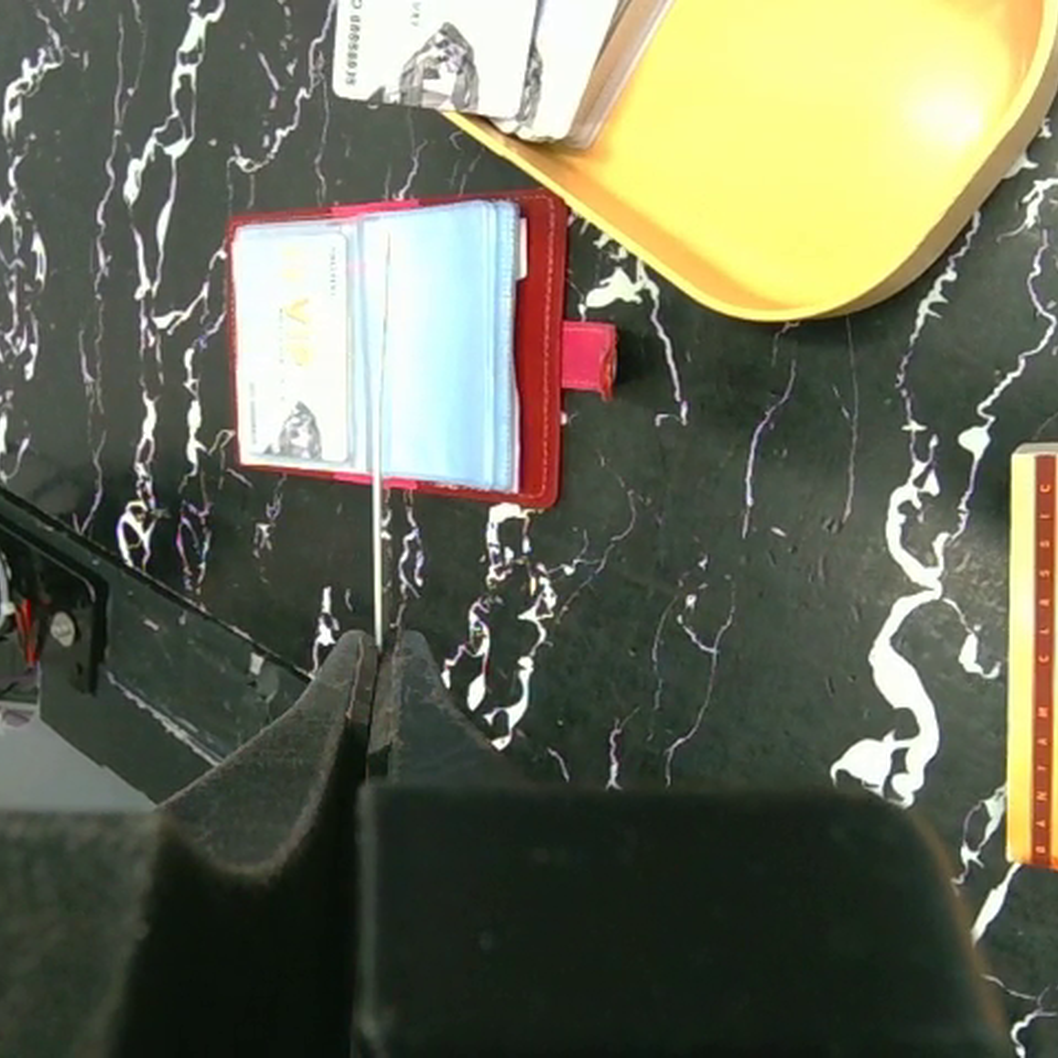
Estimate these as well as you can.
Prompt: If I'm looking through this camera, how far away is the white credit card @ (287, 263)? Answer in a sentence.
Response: In camera coordinates, the white credit card @ (287, 263) has a depth of 370 mm.

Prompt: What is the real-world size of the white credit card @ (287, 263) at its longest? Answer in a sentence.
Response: Taking its longest dimension, the white credit card @ (287, 263) measures about 91 mm.

